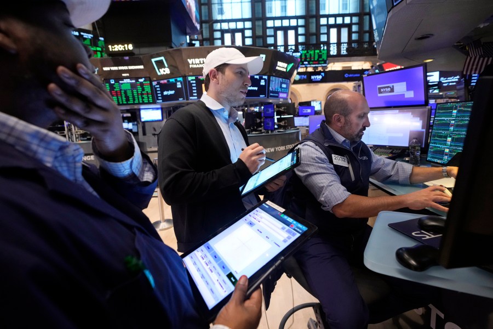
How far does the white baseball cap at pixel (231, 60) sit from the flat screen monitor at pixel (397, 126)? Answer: 1222 mm
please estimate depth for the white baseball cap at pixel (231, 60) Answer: 1243 mm
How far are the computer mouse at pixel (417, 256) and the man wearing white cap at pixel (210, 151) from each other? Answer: 745 mm
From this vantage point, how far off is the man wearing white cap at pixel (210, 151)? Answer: 1137 mm
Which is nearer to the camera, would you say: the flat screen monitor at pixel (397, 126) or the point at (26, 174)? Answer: The point at (26, 174)
